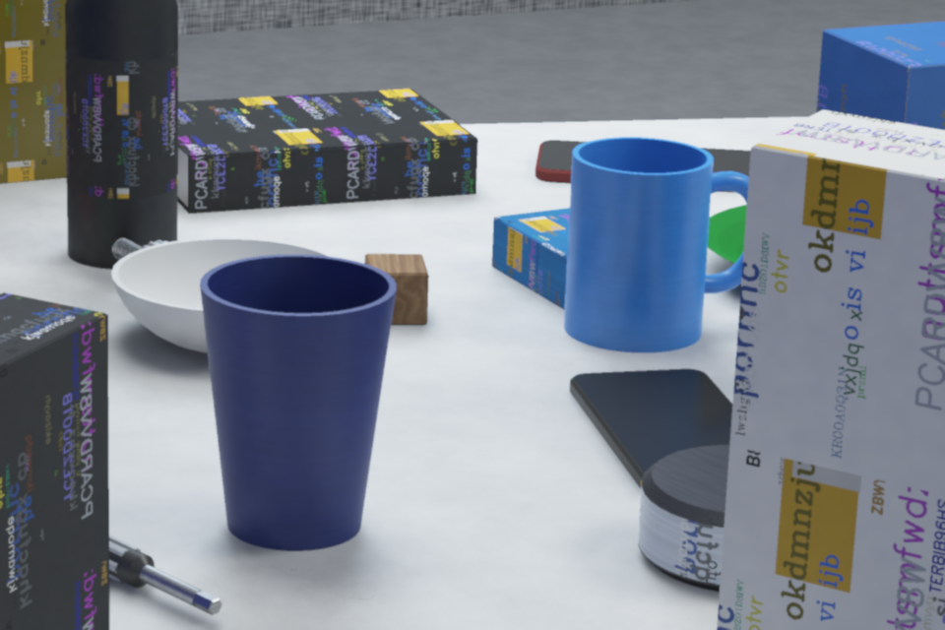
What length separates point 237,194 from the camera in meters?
1.623

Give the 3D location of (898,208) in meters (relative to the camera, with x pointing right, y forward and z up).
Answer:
(0.146, 0.966, 0.037)

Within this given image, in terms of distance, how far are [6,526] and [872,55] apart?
0.541 metres

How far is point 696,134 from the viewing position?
1.826 metres

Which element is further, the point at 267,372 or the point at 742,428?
the point at 267,372

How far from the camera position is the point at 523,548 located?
117.9cm

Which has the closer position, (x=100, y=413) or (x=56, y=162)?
(x=100, y=413)

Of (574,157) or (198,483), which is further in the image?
(574,157)

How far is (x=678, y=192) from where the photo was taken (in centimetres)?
139.5

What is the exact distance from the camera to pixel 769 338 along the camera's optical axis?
3.295 feet

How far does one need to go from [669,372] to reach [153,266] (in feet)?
0.899

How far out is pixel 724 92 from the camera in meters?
4.692

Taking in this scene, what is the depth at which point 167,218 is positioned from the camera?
1521 millimetres

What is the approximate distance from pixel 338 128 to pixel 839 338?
2.382ft

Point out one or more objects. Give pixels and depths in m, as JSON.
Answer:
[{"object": "book", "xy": [320, 151], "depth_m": 1.633}, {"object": "cup", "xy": [296, 393], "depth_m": 1.137}]

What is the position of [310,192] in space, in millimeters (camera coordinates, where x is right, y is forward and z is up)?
(-94, 1639, 71)

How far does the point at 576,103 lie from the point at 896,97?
10.928 ft

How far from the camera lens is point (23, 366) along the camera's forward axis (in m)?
0.878
